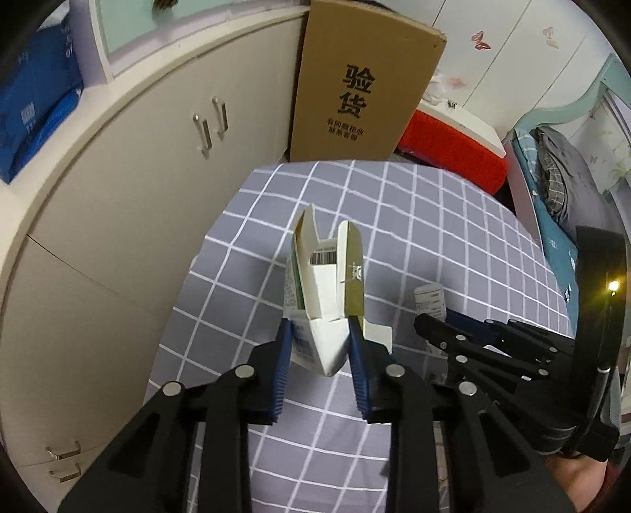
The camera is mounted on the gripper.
Where in the image do you see the tall brown cardboard box, and how far from the camera (in centimetres)?
(x=363, y=91), 69.3 cm
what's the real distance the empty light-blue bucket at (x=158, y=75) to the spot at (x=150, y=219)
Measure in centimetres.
no empty light-blue bucket visible
Between the spot at (x=469, y=194) and the spot at (x=337, y=471), what's the distance in centimetres?
35.1
Are the camera and the grey checked tablecloth at (x=434, y=220) separated by more than 13 cm? (Y/N)
Y
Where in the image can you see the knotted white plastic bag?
not visible
